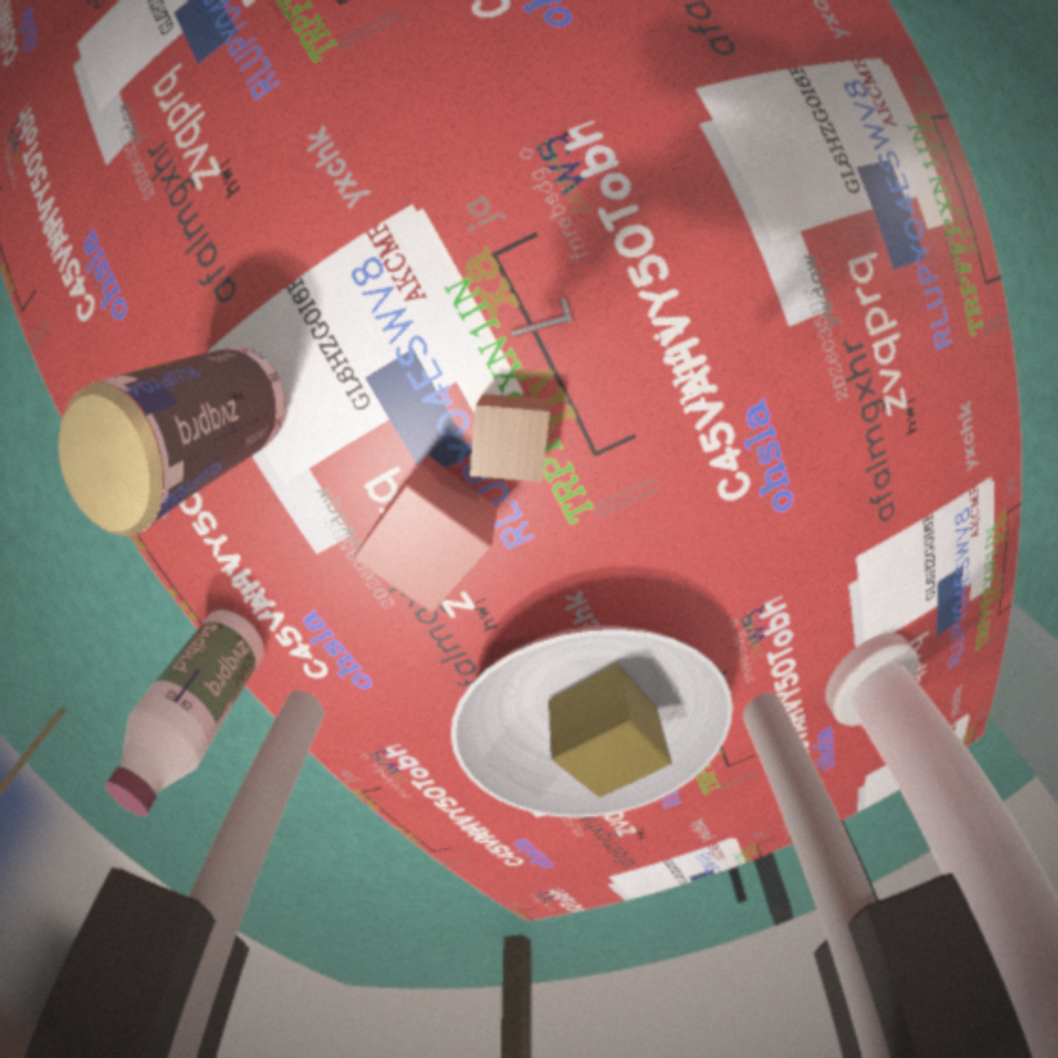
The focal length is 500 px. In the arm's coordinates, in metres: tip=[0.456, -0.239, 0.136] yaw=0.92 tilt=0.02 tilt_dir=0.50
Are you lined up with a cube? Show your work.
Cube: at (509, 437)
Going straight down, the gripper lands at: (530, 471)
Error right in the image ≈ -0.010 m
Error up in the image ≈ 0.018 m
Image right, in the arm's axes = (cos(yaw), sin(yaw)) = (cos(0.92), sin(0.92)) = (0.606, 0.796)
Image up, in the arm's axes = (-sin(yaw), cos(yaw)) = (-0.796, 0.606)
Move = error right × image right + error up × image up = -0.010 × (0.606, 0.796) + 0.018 × (-0.796, 0.606) = (-0.020, 0.003) m
Goal = tip + move = (0.456, -0.239) + (-0.020, 0.003) = (0.436, -0.236) m
Length of the move = √((-0.020)² + 0.003²) = 0.02022 m
Lined up (within 0.02 m)? 0.02022 ≥ 0.02, so no
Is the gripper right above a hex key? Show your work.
Hex key: at (546, 322)
Going straight down, the gripper lands at: (530, 471)
Error right in the image ≈ 0.009 m
Error up in the image ≈ 0.071 m
Image right, in the arm's axes = (cos(yaw), sin(yaw)) = (cos(0.92), sin(0.92)) = (0.606, 0.796)
Image up, in the arm's axes = (-sin(yaw), cos(yaw)) = (-0.796, 0.606)
Move = error right × image right + error up × image up = 0.009 × (0.606, 0.796) + 0.071 × (-0.796, 0.606) = (-0.051, 0.050) m
Goal = tip + move = (0.456, -0.239) + (-0.051, 0.050) = (0.405, -0.189) m
Length of the move = √((-0.051)² + 0.050²) = 0.071 m
Lined up (within 0.02 m)? 0.071 ≥ 0.02, so no
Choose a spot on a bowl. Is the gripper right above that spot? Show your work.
Bowl: at (526, 686)
Going straight down, the gripper lands at: (530, 471)
Error right in the image ≈ -0.003 m
Error up in the image ≈ -0.167 m
Image right, in the arm's axes = (cos(yaw), sin(yaw)) = (cos(0.92), sin(0.92)) = (0.606, 0.796)
Image up, in the arm's axes = (-sin(yaw), cos(yaw)) = (-0.796, 0.606)
Move = error right × image right + error up × image up = -0.003 × (0.606, 0.796) + (-0.167) × (-0.796, 0.606) = (0.131, -0.104) m
Goal = tip + move = (0.456, -0.239) + (0.131, -0.104) = (0.587, -0.343) m
Length of the move = √(0.131² + (-0.104)²) = 0.167 m
Lined up (within 0.02 m)? 0.167 ≥ 0.02, so no
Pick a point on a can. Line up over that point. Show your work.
Can: at (167, 433)
Going straight down, the gripper lands at: (530, 471)
Error right in the image ≈ -0.140 m
Error up in the image ≈ 0.045 m
Image right, in the arm's axes = (cos(yaw), sin(yaw)) = (cos(0.92), sin(0.92)) = (0.606, 0.796)
Image up, in the arm's axes = (-sin(yaw), cos(yaw)) = (-0.796, 0.606)
Move = error right × image right + error up × image up = -0.140 × (0.606, 0.796) + 0.045 × (-0.796, 0.606) = (-0.121, -0.084) m
Goal = tip + move = (0.456, -0.239) + (-0.121, -0.084) = (0.335, -0.323) m
Length of the move = √((-0.121)² + (-0.084)²) = 0.147 m
Lined up before moving (within 0.02 m)? 0.147 ≥ 0.02, so no
